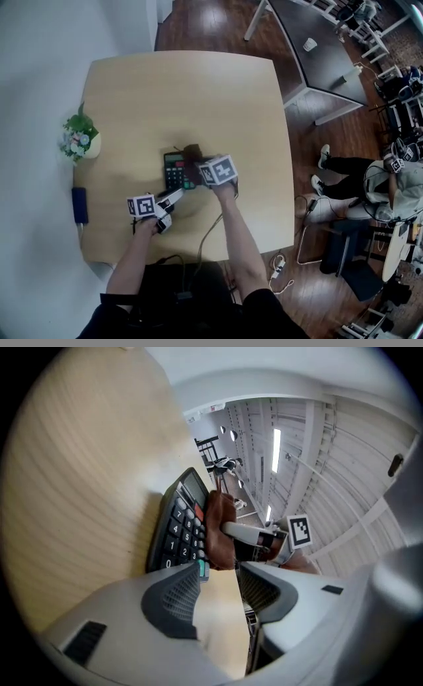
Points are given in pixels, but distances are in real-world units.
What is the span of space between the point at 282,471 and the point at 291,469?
1.574ft

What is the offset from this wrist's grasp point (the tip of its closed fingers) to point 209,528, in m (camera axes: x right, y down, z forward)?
(-0.022, -0.028, 0.049)

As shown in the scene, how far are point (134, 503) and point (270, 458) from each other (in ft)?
13.187

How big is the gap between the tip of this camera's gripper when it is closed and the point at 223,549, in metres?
0.047

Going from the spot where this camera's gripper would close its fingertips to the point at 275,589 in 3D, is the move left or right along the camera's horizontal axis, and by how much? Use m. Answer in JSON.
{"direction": "right", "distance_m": 0.027}

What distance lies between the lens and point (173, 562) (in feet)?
0.329

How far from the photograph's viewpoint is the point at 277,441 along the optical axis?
182.6cm

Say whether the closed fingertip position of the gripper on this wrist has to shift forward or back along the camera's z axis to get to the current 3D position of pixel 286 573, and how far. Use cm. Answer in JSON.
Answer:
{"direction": "back", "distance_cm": 5.2}

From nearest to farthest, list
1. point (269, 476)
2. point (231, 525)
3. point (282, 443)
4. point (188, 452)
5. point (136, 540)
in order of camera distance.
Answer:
1. point (136, 540)
2. point (231, 525)
3. point (188, 452)
4. point (282, 443)
5. point (269, 476)

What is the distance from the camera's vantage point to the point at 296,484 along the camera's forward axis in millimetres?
2145

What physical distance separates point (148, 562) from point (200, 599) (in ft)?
0.328

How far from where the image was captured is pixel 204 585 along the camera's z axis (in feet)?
0.472

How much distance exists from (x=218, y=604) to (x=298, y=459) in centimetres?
270.0

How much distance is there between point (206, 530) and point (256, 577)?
10.4cm

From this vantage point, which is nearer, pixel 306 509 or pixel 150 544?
pixel 150 544

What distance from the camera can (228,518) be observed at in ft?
0.648

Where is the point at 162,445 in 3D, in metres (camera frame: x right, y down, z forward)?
(-0.101, -0.124, 0.145)

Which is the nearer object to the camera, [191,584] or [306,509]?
[191,584]

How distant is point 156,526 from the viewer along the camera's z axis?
9.4 cm

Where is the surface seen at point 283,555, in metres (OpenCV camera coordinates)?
(0.124, 0.080, 0.159)

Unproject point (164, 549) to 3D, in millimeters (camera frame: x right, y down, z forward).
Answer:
(-53, 37, 88)

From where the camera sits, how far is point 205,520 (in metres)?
0.161

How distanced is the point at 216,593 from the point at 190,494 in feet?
0.656

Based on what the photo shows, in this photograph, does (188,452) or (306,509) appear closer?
(188,452)

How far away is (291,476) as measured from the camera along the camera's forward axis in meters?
2.511

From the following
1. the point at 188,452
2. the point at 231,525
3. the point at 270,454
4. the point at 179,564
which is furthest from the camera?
the point at 270,454

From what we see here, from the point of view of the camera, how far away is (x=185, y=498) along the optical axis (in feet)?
0.397
